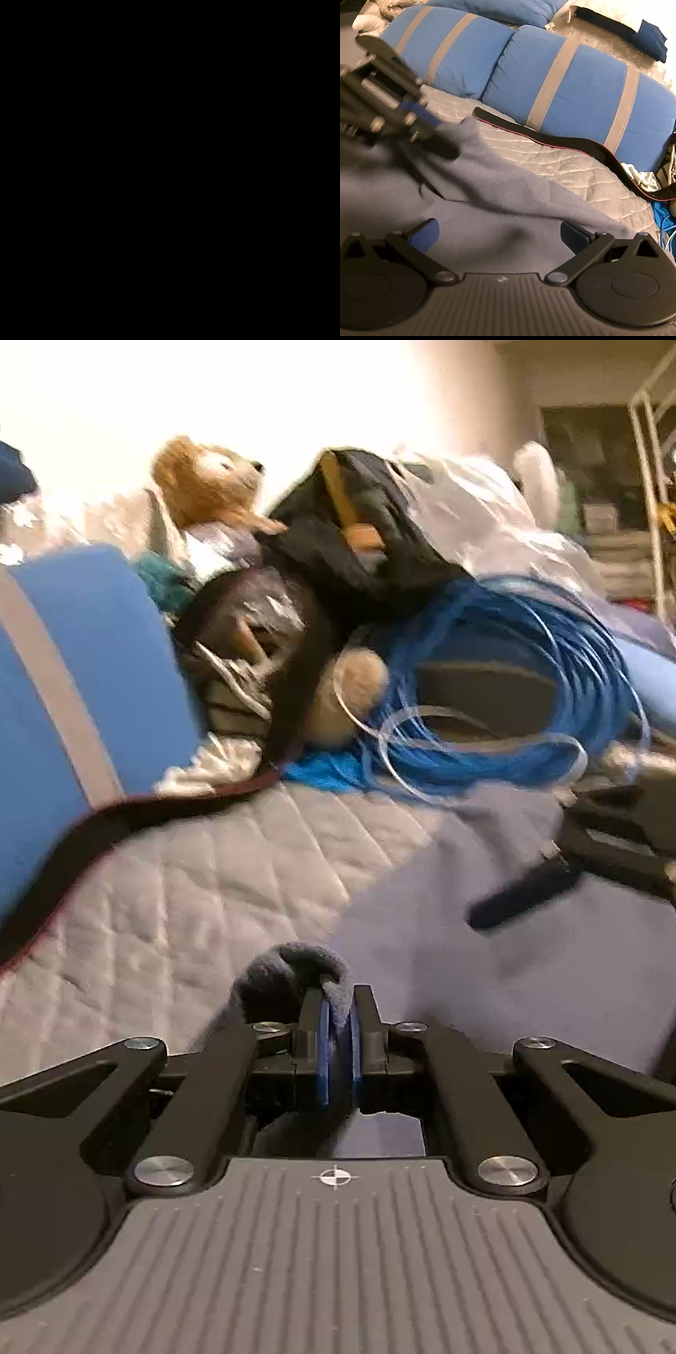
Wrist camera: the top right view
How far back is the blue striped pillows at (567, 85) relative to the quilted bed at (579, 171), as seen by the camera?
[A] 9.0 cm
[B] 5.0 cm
A
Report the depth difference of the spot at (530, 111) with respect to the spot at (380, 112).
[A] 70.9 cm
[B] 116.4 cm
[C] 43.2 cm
C
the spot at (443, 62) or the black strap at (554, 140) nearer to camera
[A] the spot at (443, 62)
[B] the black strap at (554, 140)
B
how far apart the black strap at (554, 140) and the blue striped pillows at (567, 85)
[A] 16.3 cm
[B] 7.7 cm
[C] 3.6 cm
A
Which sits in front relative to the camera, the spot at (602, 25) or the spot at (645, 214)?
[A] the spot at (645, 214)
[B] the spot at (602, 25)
A
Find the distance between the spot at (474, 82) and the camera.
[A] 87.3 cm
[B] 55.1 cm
B
